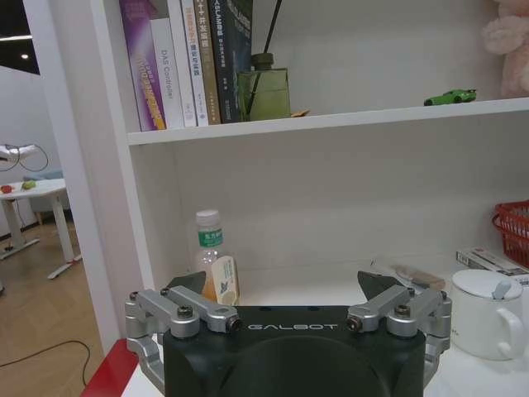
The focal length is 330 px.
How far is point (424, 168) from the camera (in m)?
0.738
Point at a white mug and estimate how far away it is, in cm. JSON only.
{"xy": [488, 313], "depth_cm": 42.7}
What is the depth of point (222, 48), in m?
0.507
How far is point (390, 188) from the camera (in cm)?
74.9
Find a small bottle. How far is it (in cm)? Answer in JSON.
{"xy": [210, 260], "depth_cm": 54.8}
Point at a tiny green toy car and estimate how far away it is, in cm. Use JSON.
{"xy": [450, 97], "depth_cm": 55.0}
